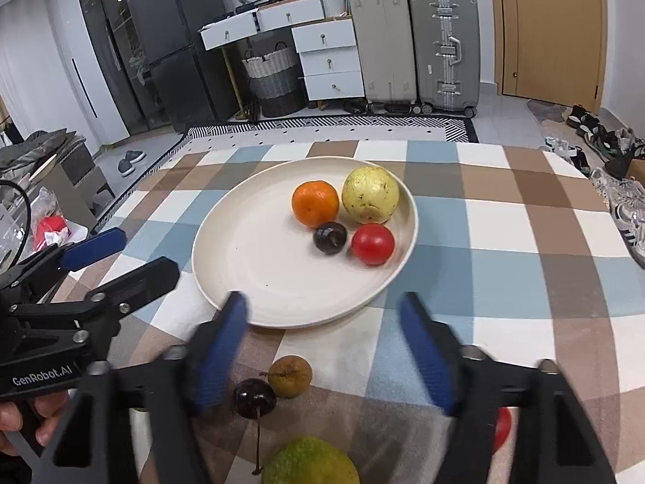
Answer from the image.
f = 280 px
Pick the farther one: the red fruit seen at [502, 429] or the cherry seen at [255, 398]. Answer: cherry
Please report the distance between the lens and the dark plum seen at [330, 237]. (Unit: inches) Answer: 9.6
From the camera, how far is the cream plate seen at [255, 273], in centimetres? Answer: 26.3
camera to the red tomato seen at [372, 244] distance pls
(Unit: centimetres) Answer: 22.5
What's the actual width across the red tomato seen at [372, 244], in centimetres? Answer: 3.6
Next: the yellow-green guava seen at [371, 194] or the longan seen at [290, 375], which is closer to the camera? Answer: longan
